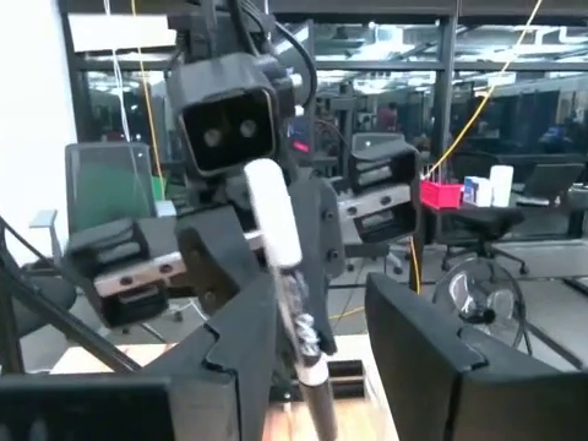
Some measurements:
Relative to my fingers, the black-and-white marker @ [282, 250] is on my left.
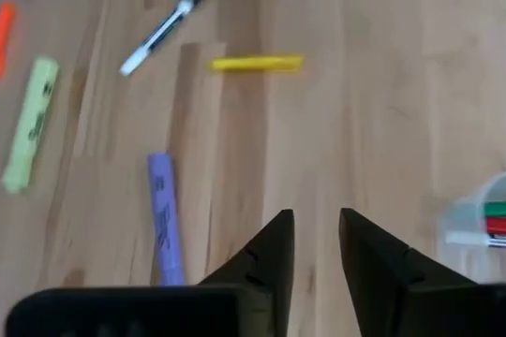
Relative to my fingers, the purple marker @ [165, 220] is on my left.
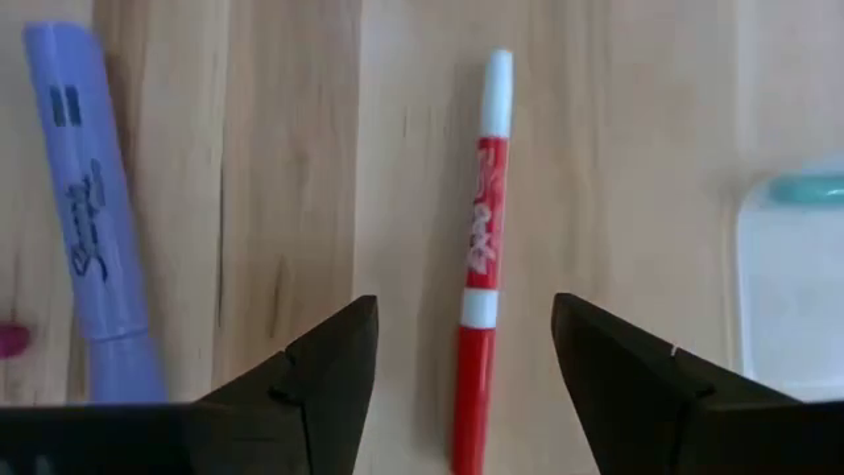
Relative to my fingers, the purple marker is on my left.
